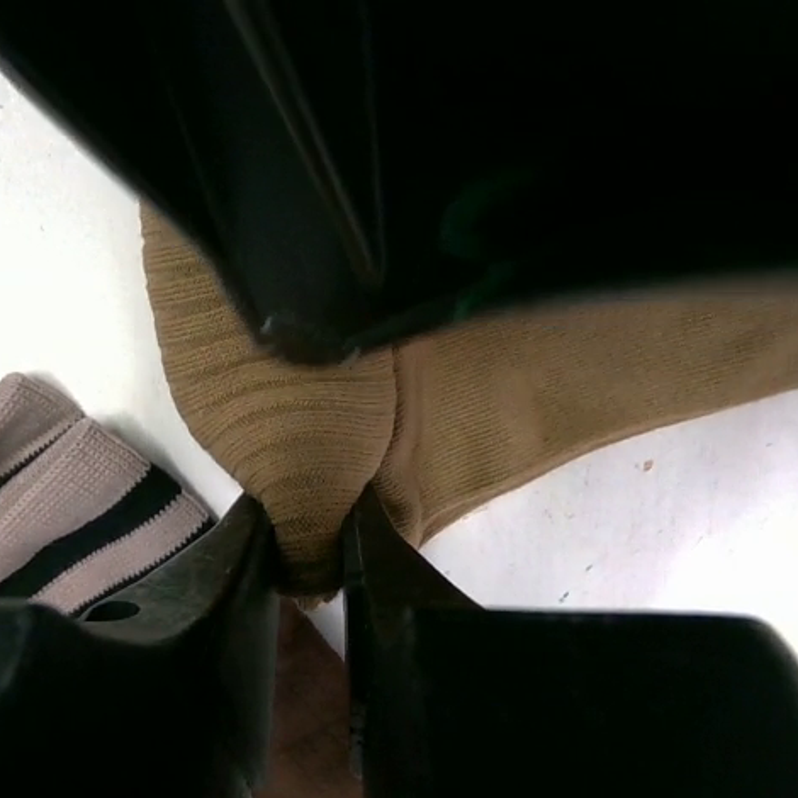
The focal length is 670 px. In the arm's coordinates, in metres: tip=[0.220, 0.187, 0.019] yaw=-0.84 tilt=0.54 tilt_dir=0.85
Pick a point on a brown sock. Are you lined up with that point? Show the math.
Brown sock: at (450, 416)
Where the gripper would land: (314, 486)
Gap right in the image ≈ 0.030 m
Gap up in the image ≈ 0.016 m
Image right, in the arm's axes = (cos(yaw), sin(yaw)) = (cos(-0.84), sin(-0.84)) = (0.667, -0.745)
Image up, in the arm's axes = (-sin(yaw), cos(yaw)) = (0.745, 0.667)
Move = gap right × image right + gap up × image up = 0.030 × (0.667, -0.745) + 0.016 × (0.745, 0.667) = (0.032, -0.012) m
New position = tip + move = (0.220, 0.187) + (0.032, -0.012) = (0.252, 0.175) m
Length of the move = √(0.032² + (-0.012)²) = 0.034 m
Lined up (within 0.02 m)? 0.034 ≥ 0.02, so no
